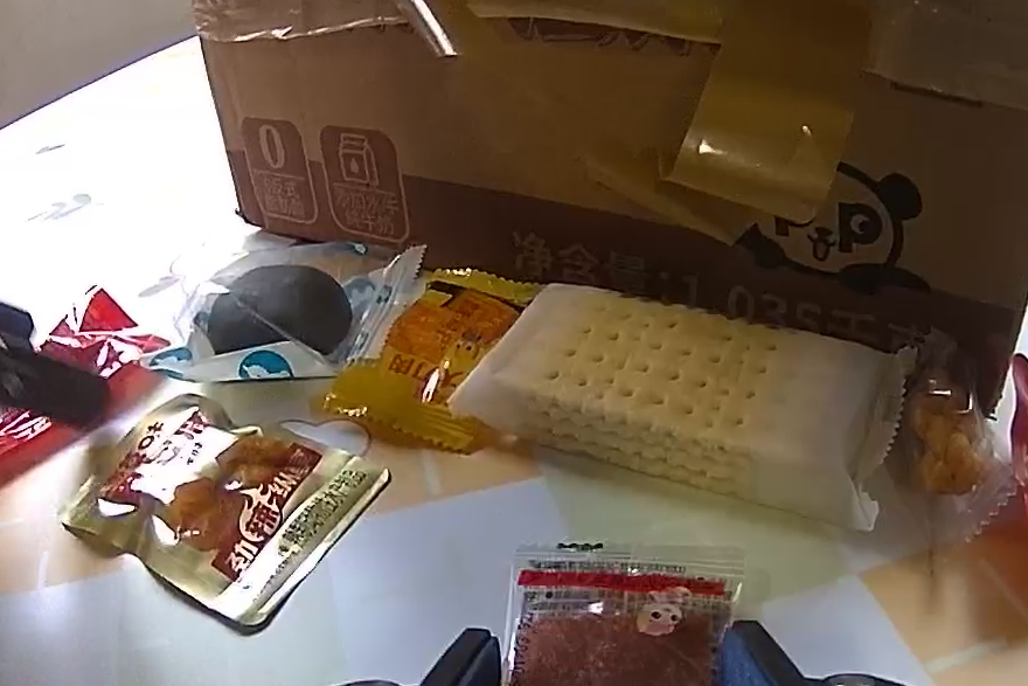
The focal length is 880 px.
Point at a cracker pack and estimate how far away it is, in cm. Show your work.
Pixel: (672, 397)
Edge pixels: (498, 340), (890, 446)
Size in the image = √((890 − 498)² + (446 − 340)²) = 406 px
Actual size ≈ 10.2 cm
Distance = focal length × actual size ÷ size in the image = 880 × 10.2 ÷ 406 = 22.1 cm
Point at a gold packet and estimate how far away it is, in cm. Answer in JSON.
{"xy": [228, 503], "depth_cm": 20.8}
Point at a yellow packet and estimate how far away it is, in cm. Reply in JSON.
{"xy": [438, 362], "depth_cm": 23.6}
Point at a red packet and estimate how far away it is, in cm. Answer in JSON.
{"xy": [6, 438], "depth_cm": 22.6}
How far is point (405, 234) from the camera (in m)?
0.286
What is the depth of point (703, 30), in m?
0.190
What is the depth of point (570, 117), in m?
0.224
